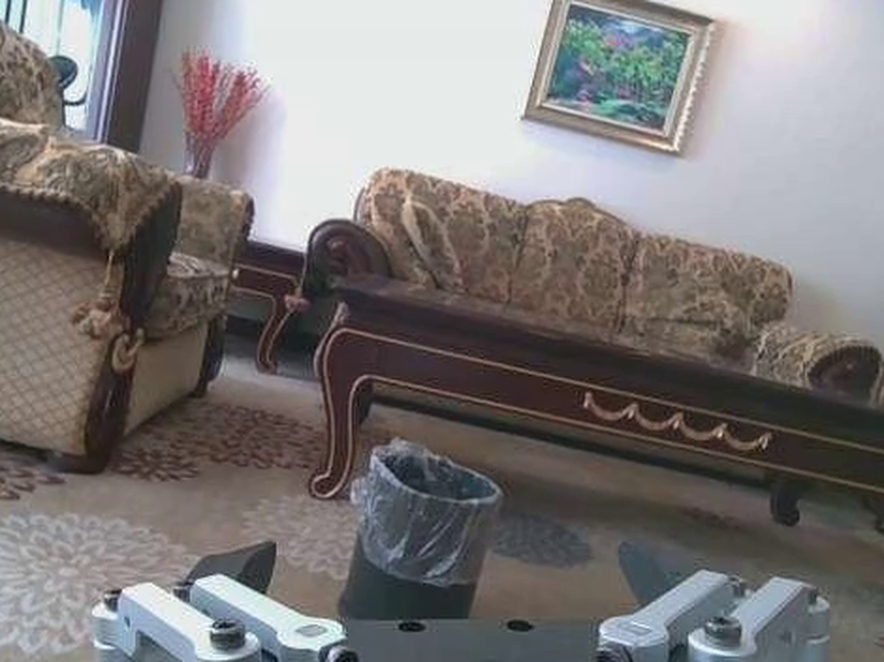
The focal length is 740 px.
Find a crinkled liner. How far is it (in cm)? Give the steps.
Location: (427, 518)
Endpoints: (352, 493), (490, 537)
Apparent size = √((490 − 352)² + (537 − 493)²) = 145 px
Real size ≈ 24.0 cm
Distance = focal length × real size ÷ apparent size = 740 × 24.0 ÷ 145 = 122.5 cm
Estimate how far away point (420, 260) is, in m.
2.956
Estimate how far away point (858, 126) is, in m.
3.625
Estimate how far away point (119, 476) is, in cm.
159.5
